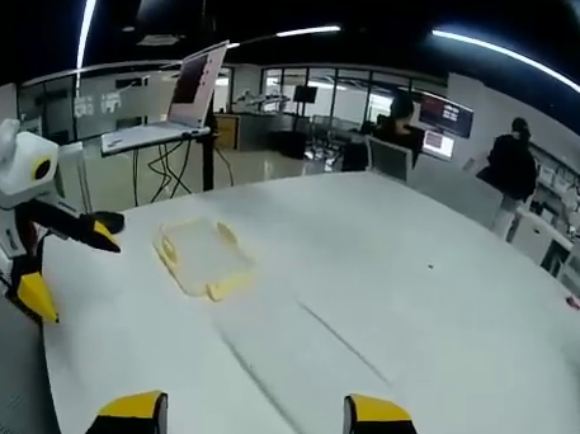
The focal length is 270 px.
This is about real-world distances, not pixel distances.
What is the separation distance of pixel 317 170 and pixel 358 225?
3615mm

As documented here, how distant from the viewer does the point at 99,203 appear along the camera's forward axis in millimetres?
1983

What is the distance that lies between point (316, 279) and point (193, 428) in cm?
25.3

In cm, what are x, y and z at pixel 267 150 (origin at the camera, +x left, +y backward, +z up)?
(39.3, -484.5, 124.2)

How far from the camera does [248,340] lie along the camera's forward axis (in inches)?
9.88

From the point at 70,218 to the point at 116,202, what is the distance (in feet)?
7.27

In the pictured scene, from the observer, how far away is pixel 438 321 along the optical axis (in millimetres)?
314

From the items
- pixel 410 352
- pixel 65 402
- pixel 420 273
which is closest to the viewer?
pixel 65 402

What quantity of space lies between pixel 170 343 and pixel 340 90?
511.8 cm

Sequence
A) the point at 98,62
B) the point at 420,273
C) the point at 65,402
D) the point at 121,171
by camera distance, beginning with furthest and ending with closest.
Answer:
the point at 98,62 → the point at 121,171 → the point at 420,273 → the point at 65,402

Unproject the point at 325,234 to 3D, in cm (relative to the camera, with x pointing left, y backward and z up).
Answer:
(-6.7, -50.0, -3.1)

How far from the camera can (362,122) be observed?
4390 millimetres

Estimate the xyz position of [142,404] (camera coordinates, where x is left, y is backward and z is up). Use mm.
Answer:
(52, -67, -65)

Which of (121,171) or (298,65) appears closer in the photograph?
(121,171)

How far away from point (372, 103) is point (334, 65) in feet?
3.50

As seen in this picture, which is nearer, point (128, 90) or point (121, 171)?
point (121, 171)

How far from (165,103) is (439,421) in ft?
18.15

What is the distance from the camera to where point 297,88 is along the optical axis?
178.03 inches

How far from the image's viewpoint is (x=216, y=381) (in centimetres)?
20.0

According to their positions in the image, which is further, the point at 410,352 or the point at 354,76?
the point at 354,76

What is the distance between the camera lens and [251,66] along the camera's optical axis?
16.715 feet

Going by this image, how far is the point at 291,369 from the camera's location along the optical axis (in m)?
0.23

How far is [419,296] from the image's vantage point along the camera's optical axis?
1.186 ft
